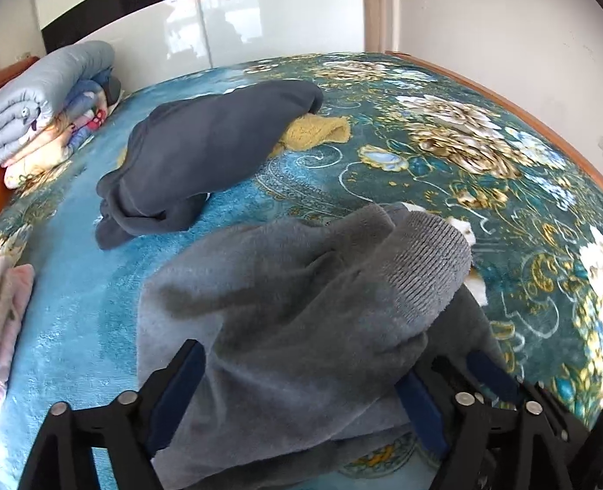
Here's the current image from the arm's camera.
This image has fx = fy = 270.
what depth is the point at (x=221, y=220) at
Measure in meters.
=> 0.317 m
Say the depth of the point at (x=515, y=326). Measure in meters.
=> 0.193 m
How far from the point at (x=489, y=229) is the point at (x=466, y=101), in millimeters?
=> 606 mm
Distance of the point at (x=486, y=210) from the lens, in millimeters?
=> 299 mm
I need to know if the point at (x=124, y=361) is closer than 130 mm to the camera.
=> nope
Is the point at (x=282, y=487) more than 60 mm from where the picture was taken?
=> yep
